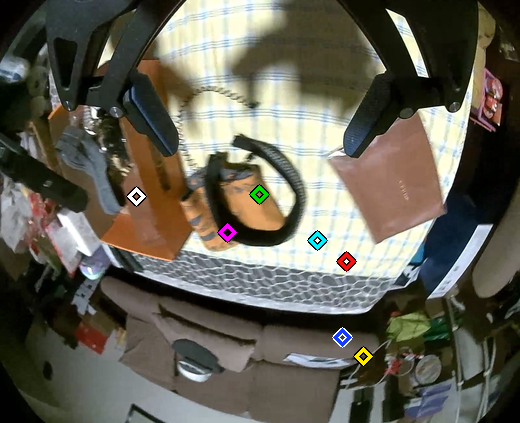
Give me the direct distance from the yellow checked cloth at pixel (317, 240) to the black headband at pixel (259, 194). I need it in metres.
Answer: Somewhere around 0.134 m.
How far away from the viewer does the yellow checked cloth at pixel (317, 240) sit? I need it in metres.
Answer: I'd estimate 0.322 m.
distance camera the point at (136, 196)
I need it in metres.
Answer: Its depth is about 0.268 m.
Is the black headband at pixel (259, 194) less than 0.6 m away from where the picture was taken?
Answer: yes
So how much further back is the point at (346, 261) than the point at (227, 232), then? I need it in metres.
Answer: It's 0.063 m farther away.
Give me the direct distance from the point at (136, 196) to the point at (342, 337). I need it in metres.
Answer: About 0.974 m, straight-line.
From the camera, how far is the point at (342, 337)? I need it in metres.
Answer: Roughly 0.758 m.
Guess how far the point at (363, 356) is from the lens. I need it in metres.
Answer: Around 0.717 m.
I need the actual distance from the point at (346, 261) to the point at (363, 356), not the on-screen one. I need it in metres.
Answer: They're about 0.817 m apart.
